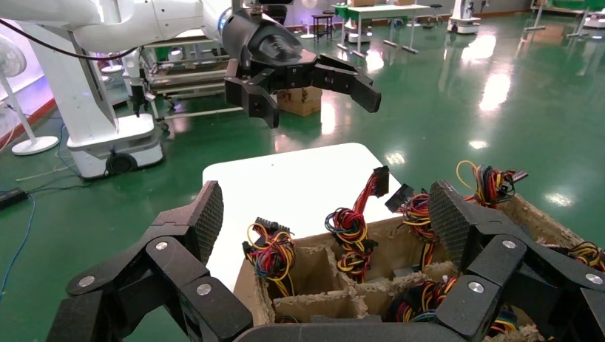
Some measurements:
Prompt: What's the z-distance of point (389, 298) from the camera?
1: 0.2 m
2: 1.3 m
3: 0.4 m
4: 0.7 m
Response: 3

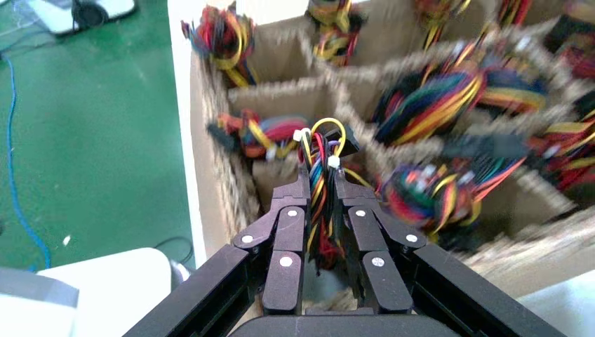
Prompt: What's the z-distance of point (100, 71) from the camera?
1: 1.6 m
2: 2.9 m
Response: 1

